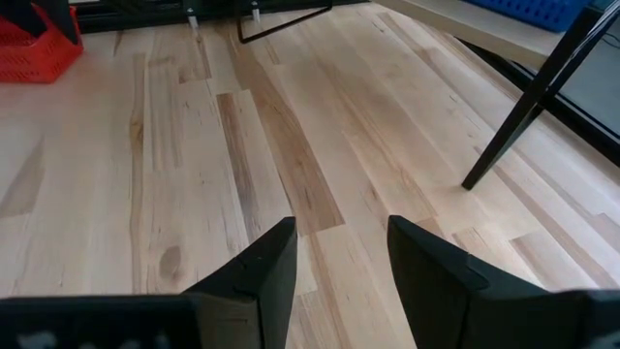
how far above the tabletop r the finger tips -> around 155 mm
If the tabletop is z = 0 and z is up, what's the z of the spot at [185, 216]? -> around 0 mm
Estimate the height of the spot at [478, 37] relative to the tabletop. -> around 141 mm
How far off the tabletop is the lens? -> around 250 mm
